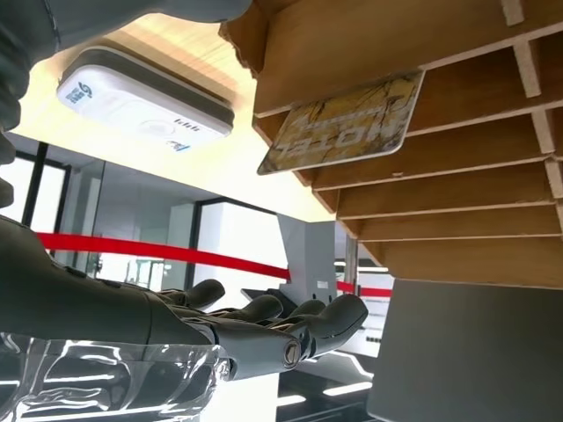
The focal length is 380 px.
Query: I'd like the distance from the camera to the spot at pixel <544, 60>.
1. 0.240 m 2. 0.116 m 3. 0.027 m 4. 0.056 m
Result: 2
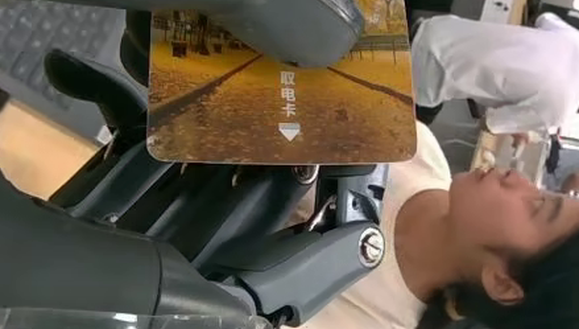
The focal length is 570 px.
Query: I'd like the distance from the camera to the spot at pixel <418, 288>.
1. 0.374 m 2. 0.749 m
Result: 2
